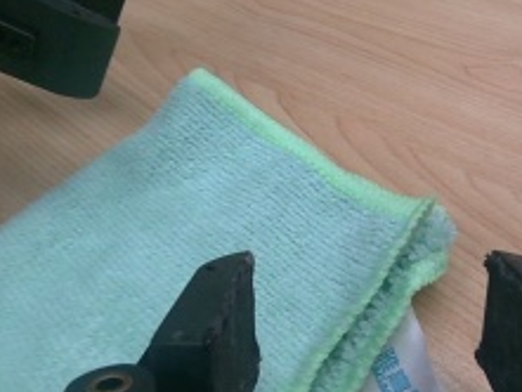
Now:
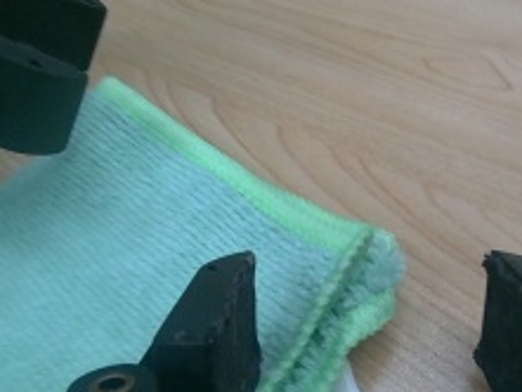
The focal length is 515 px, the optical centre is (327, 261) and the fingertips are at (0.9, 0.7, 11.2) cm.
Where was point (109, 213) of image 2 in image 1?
[199, 183]
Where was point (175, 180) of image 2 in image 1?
[258, 157]
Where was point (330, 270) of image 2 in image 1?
[397, 231]
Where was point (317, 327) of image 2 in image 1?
[387, 275]
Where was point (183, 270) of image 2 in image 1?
[269, 229]
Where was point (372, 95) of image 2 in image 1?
[418, 95]
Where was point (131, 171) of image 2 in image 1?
[217, 148]
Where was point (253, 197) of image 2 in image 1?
[325, 173]
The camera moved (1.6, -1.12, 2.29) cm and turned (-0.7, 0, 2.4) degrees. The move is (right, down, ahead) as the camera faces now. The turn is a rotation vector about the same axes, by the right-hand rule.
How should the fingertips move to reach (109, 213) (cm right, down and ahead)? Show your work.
Same point in image 1: (199, 183)
Lens distortion: small
Corrected for the turn = (199, 183) rotated by (0.7, 0, -2.4) degrees = (195, 182)
Parallax in x = 195 - 109 = 86 px
Pixels from centre = 195 - 327 = -132 px
Depth = (focal length · move right - pixels from centre · move ahead) / parallax = (515 · 1.6 - (-132) · 2.29) / 86 = (824 - (-302.28)) / 86 = 1126.28 / 86 = 13.1 cm
Right of the camera = (x - centre x) · depth / focal length = (109 - 327) · 13.1 / 515 = -5.5 cm
Down from the camera = (y - centre y) · depth / focal length = (213 - 261) · 13.1 / 515 = -1.2 cm
Offset = (right, down, depth) - fingertips = (-5.5, -1.2, 13.1) - (0.9, 0.7, 11.2) = (-6.4, -1.9, 1.9) cm
If I closed now, would that point be between the fingertips? no
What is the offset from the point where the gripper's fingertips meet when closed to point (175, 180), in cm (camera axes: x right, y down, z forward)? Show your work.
Same point in image 1: (258, 157)
Lens distortion: small
Corrected for the turn = (258, 157) rotated by (0.7, 0, -2.4) degrees = (253, 153)
Parallax in x = 253 - 175 = 78 px
Pixels from centre = 253 - 327 = -74 px
Depth = (focal length · move right - pixels from centre · move ahead) / parallax = (515 · 1.6 - (-74) · 2.29) / 78 = (824 - (-169.46)) / 78 = 993.46 / 78 = 12.7 cm
Right of the camera = (x - centre x) · depth / focal length = (175 - 327) · 12.7 / 515 = -3.7 cm
Down from the camera = (y - centre y) · depth / focal length = (180 - 261) · 12.7 / 515 = -2.0 cm
Offset = (right, down, depth) - fingertips = (-3.7, -2.0, 12.7) - (0.9, 0.7, 11.2) = (-4.6, -2.7, 1.5) cm
If I closed now, would that point be between the fingertips? no
